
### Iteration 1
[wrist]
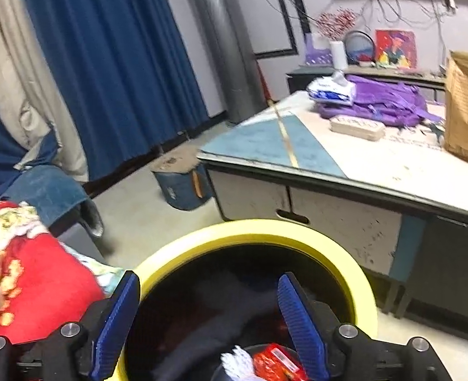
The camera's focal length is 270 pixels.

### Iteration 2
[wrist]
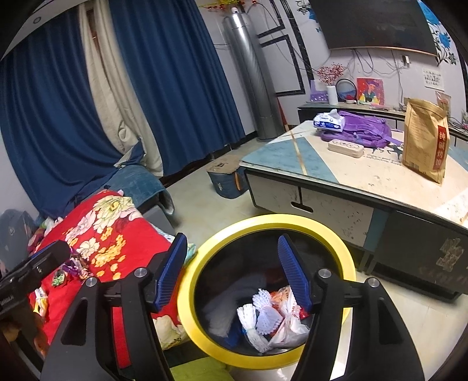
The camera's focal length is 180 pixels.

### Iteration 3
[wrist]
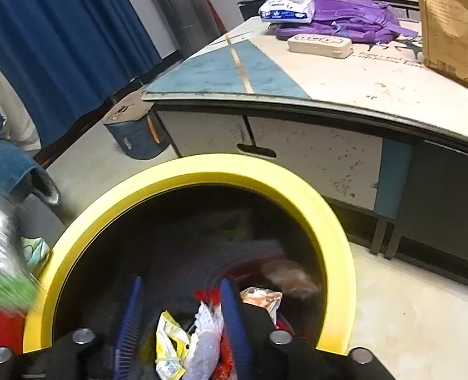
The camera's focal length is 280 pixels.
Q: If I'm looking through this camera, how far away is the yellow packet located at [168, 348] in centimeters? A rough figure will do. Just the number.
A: 33
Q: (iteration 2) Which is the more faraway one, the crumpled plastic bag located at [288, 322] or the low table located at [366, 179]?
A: low table
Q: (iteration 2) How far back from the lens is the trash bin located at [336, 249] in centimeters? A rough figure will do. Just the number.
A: 23
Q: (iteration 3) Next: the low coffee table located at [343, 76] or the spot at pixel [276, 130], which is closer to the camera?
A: low coffee table located at [343, 76]
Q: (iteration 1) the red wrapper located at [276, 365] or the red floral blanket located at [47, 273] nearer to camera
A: red floral blanket
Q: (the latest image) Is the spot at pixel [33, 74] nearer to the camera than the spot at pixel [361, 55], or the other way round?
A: spot at pixel [361, 55]
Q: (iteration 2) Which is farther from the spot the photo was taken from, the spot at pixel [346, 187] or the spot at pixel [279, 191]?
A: spot at pixel [279, 191]
